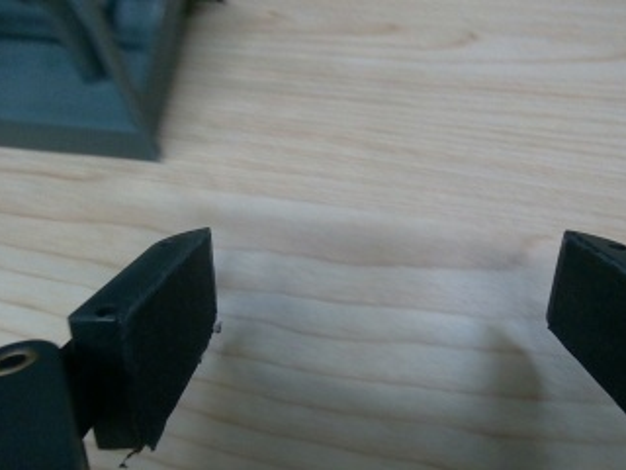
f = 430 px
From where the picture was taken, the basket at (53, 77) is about 136 millimetres away.
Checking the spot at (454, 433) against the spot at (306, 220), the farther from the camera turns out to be the spot at (306, 220).
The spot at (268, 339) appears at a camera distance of 109 millimetres.
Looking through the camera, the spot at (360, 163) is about 138 millimetres away.
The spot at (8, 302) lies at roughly 116 millimetres from the camera.
